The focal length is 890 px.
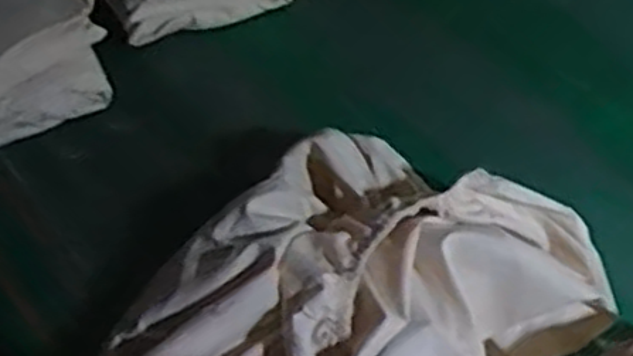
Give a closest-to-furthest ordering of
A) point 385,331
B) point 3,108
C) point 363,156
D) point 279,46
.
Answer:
point 385,331
point 363,156
point 3,108
point 279,46

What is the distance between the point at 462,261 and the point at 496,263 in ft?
0.084

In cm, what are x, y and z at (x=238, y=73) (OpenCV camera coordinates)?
(-8.2, -11.2, 96.0)

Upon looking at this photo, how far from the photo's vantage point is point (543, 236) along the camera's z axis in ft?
2.414

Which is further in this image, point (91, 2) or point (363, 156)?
point (91, 2)

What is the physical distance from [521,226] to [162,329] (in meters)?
0.297

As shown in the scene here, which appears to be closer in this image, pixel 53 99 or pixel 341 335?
pixel 341 335

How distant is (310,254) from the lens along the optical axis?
690 mm

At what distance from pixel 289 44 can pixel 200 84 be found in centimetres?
10.6

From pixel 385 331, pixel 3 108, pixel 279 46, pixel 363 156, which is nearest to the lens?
pixel 385 331

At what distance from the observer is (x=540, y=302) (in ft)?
2.226

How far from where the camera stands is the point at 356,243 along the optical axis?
0.688 metres

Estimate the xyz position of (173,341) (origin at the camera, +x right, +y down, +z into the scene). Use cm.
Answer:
(-10.4, 12.0, 66.8)

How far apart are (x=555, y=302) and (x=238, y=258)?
246 mm

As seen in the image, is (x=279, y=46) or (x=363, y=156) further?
(x=279, y=46)

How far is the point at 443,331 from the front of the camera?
25.99 inches

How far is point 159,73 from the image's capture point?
95.2 centimetres

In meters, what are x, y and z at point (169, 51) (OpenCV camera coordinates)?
(-0.157, -0.135, 0.966)

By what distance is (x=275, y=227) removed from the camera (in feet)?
2.332

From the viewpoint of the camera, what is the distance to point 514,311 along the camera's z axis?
0.684 meters

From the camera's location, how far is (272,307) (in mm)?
680

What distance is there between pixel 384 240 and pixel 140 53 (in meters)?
0.399

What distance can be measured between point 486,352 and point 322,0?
478mm
